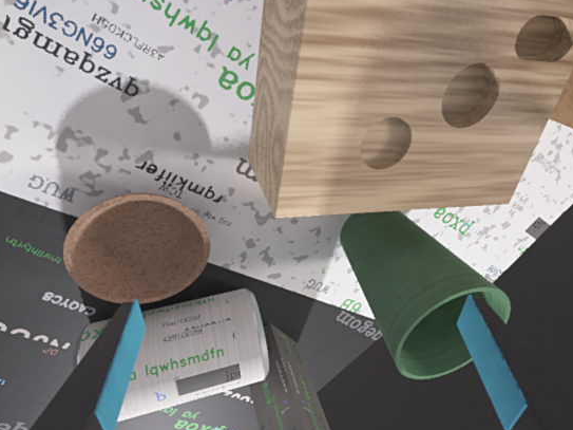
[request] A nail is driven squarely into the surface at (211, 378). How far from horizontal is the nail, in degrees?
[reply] approximately 79 degrees
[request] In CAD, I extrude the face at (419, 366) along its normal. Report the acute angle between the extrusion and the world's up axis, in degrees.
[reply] approximately 84 degrees
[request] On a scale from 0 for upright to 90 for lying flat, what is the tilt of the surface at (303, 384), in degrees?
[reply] approximately 0 degrees
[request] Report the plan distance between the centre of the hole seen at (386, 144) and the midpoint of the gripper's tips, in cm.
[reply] approximately 7 cm
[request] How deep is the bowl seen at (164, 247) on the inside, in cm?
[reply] approximately 2 cm
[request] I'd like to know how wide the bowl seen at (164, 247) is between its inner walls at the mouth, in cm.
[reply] approximately 8 cm
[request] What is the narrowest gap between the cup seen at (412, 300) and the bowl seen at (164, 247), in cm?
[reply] approximately 11 cm
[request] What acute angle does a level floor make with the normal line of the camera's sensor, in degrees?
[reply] approximately 51 degrees
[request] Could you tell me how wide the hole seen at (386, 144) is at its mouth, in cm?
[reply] approximately 3 cm
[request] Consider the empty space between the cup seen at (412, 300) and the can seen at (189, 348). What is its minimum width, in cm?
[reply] approximately 7 cm
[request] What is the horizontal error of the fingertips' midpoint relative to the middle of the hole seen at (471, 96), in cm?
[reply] approximately 12 cm
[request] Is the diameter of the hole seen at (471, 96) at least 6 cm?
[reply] nope
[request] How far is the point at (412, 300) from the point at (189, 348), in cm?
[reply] approximately 14 cm
